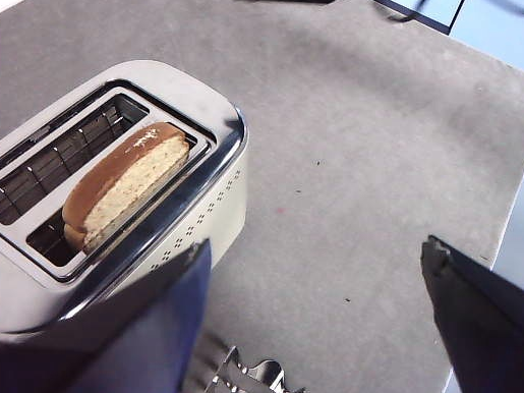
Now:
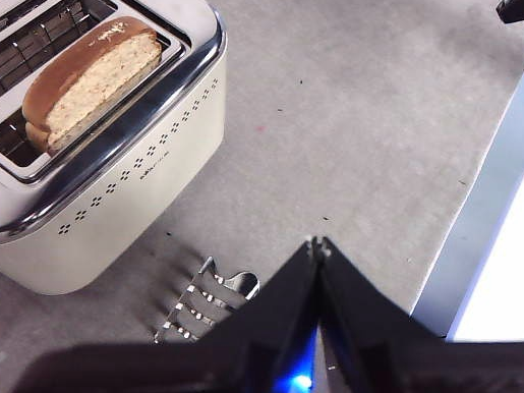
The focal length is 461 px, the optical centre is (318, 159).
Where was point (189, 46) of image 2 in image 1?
[214, 142]
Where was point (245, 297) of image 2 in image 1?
[269, 387]
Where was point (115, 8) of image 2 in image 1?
[147, 112]
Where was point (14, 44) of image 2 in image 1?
[55, 148]
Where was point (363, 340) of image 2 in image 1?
on the gripper
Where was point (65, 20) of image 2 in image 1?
[101, 123]
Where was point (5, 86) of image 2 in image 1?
[45, 188]
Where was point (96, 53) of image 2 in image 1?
[131, 159]
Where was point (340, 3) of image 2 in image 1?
[352, 87]
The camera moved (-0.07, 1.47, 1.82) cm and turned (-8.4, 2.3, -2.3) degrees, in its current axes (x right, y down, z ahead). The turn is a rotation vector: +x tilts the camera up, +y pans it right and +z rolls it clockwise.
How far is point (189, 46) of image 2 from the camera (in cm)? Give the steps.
Match in image 1: (214, 142)
Lens distortion: small
Without the rotation = (214, 142) rotated by (8.4, -2.3, 2.3) degrees = (195, 68)
Disparity in y = 68 - 46 = 22 px
Pixels from centre = 68 - 159 = -91 px
Depth = (focal length * move down - pixels from centre * move ahead) / disparity = (461 * 1.47 - (-91) * 1.82) / 22 = (677.67 - (-165.62)) / 22 = 843.29 / 22 = 38.3 cm
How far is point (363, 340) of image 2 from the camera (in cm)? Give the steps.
Match in image 1: it moves with the camera, so can't triangulate
Depth ~ 7.8 cm
